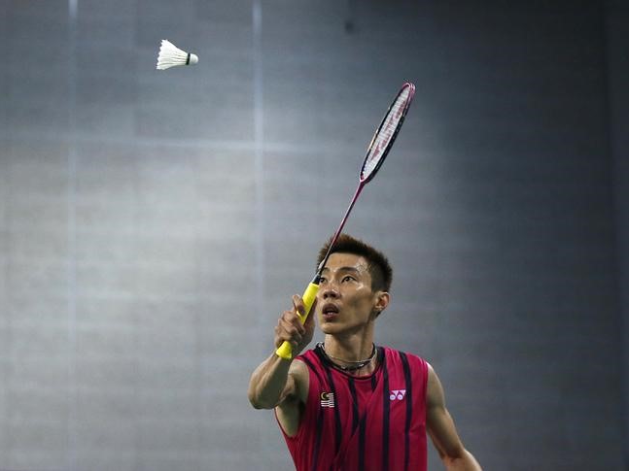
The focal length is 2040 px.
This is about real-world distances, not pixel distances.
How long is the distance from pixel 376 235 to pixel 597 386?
1.65 metres

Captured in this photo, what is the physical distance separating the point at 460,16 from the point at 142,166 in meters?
2.45

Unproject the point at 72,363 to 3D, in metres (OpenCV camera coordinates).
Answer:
(-1.31, 0.69, 11.04)

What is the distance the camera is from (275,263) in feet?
38.3

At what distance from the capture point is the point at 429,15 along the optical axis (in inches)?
498

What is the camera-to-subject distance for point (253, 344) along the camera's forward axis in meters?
11.4

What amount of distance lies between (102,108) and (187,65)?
57 cm

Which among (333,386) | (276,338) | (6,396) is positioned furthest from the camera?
(6,396)

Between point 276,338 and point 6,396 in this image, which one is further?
point 6,396

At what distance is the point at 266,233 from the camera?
1171cm

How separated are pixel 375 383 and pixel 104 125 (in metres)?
4.78

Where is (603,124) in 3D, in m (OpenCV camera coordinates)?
(1.82, -0.70, 12.84)

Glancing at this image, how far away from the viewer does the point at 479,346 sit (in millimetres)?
12083

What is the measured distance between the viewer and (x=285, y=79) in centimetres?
1203

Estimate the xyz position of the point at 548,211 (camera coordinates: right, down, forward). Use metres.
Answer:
(1.44, -0.15, 12.52)

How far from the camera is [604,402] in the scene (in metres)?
12.3

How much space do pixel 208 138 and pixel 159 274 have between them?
88 cm

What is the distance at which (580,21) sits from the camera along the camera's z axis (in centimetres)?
1302

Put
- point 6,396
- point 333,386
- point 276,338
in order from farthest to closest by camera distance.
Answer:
point 6,396, point 333,386, point 276,338

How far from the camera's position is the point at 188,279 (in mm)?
11408

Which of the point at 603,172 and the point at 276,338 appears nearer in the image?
the point at 276,338

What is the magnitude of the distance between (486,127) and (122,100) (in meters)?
2.36
